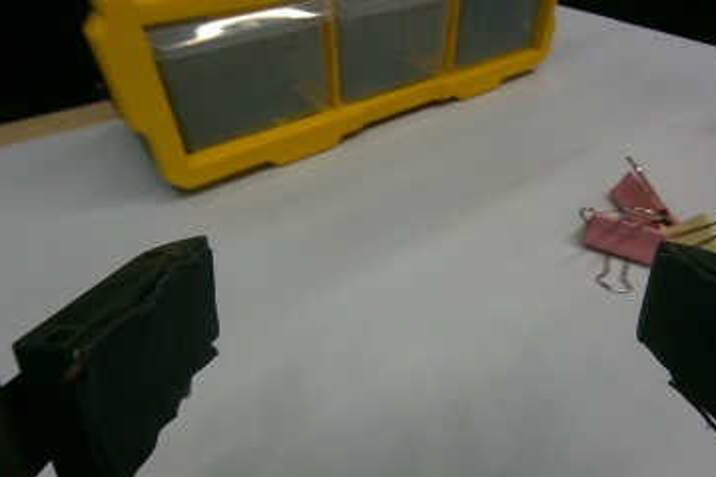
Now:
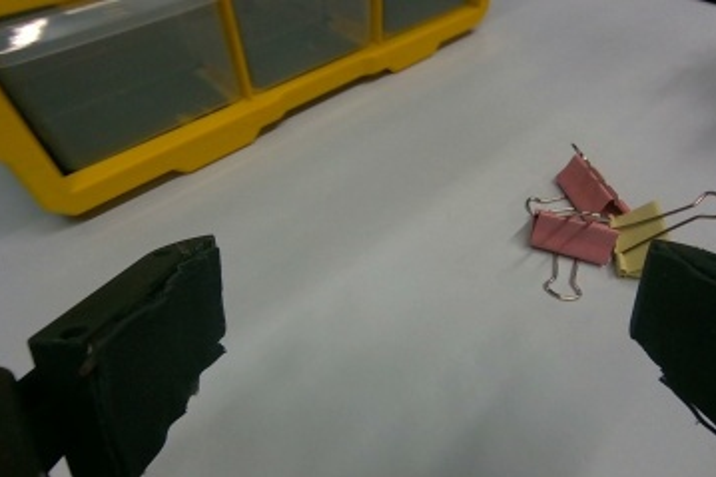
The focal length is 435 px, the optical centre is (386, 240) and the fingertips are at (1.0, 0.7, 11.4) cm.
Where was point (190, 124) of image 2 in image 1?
[284, 125]
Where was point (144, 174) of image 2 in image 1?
[245, 162]
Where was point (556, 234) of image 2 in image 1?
[609, 235]
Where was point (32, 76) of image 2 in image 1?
[181, 70]
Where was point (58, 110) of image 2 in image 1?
[193, 103]
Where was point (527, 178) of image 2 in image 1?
[582, 192]
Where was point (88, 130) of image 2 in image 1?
[210, 120]
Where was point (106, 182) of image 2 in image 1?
[217, 164]
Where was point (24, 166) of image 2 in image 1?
[162, 141]
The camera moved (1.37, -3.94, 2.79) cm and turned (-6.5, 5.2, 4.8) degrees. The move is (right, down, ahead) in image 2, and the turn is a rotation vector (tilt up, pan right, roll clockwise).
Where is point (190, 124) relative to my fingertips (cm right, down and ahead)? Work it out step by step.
Same point in image 1: (284, 125)
Lens distortion: small
Corrected for the turn = (284, 125) rotated by (6.5, -5.2, -4.8) degrees = (224, 78)
Parallax in y = 78 − 124 = -46 px
Pixels from centre = 78 − 240 = -162 px
Depth = (focal length × move down − pixels from centre × move ahead) ÷ parallax = (435 × (-3.94) − (-162) × 2.79) ÷ (-46) = (-1713.9 − (-451.98)) ÷ (-46) = -1261.92 ÷ (-46) = 27.4 cm
Right of the camera ≈ -12.5 cm
Down from the camera ≈ -7.3 cm
Offset = (right, down, depth) − fingertips = (-12.5, -7.3, 27.4) − (1.0, 0.7, 11.4) = (-13.5, -8.0, 16.0) cm
If I closed now, would that point be between the fingertips? no
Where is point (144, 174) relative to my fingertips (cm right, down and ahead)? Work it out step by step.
Same point in image 1: (245, 162)
Lens distortion: small
Corrected for the turn = (245, 162) rotated by (6.5, -5.2, -4.8) degrees = (187, 121)
Parallax in y = 121 − 174 = -53 px
Pixels from centre = 121 − 240 = -119 px
Depth = (focal length × move down − pixels from centre × move ahead) ÷ parallax = (435 × (-3.94) − (-119) × 2.79) ÷ (-53) = (-1713.9 − (-332.01)) ÷ (-53) = -1381.89 ÷ (-53) = 26.1 cm
Right of the camera = (x − centre x) × depth ÷ focal length = (144 − 386) × 26.1 ÷ 435 = -14.5 cm
Down from the camera = (y − centre y) × depth ÷ focal length = (174 − 240) × 26.1 ÷ 435 = -4.0 cm
Offset = (right, down, depth) − fingertips = (-14.5, -4.0, 26.1) − (1.0, 0.7, 11.4) = (-15.5, -4.7, 14.7) cm
If I closed now, would that point be between the fingertips? no
